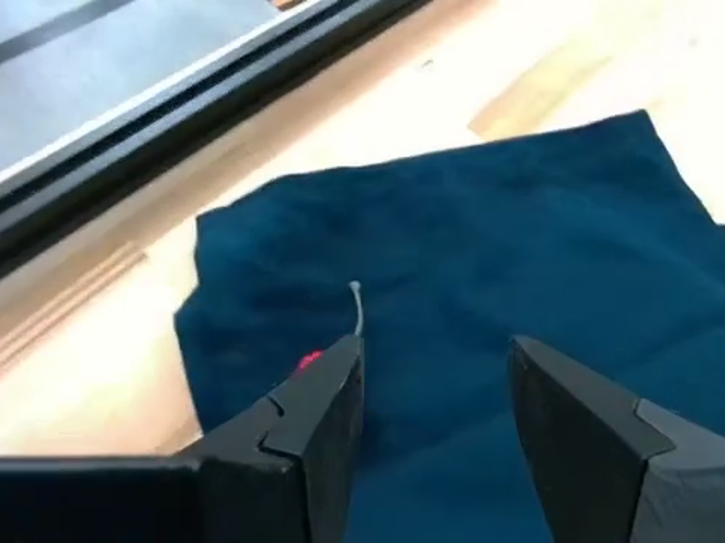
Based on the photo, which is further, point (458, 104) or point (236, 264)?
point (458, 104)

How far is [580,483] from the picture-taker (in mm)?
72

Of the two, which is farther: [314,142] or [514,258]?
[314,142]

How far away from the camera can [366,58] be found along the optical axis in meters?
0.249

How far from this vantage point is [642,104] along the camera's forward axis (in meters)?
0.243

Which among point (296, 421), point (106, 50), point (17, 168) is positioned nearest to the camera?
point (296, 421)

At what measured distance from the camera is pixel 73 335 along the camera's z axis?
0.599ft

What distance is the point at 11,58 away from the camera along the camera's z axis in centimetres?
140.5

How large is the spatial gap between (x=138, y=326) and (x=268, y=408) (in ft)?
0.432

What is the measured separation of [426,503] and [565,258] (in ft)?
0.358

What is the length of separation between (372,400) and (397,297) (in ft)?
0.133

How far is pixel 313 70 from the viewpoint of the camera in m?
0.240

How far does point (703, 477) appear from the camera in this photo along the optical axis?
4.7 cm

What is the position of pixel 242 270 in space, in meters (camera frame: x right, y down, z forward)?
(-0.044, 0.000, 0.183)

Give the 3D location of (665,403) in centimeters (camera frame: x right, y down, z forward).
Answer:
(9.5, 4.2, 14.6)

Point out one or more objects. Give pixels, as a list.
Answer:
- red berry (310, 361)

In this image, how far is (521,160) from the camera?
22.1 cm

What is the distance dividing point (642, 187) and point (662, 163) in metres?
0.019
